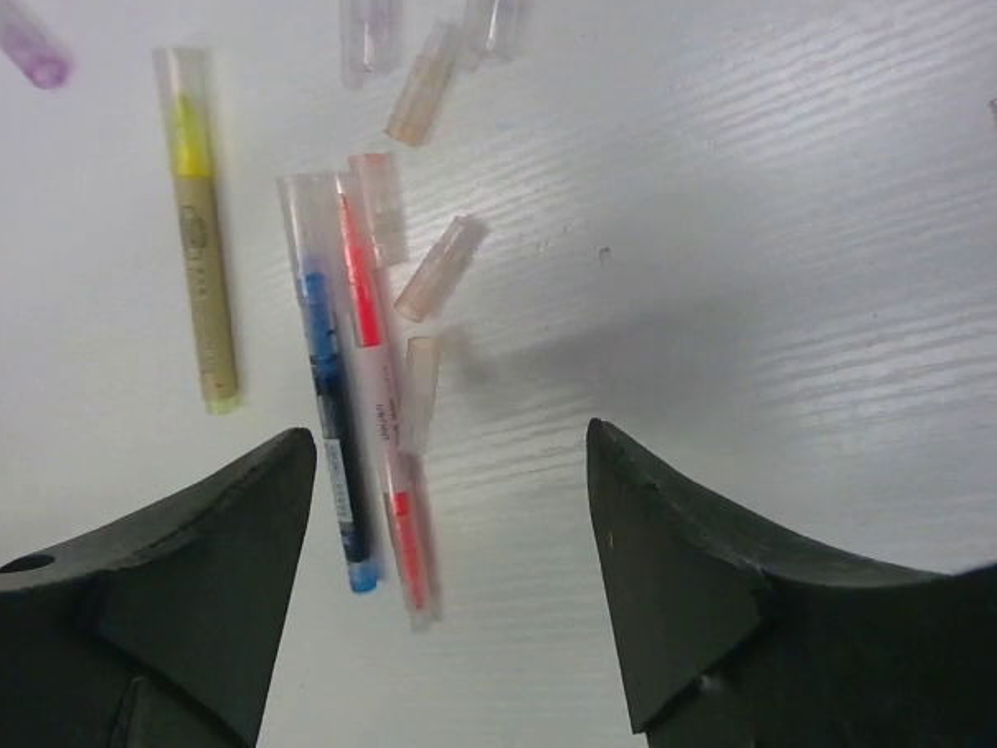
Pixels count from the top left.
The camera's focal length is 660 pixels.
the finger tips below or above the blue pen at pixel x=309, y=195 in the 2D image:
below
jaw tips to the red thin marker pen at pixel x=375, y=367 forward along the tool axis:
47mm
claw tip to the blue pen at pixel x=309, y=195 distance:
96mm
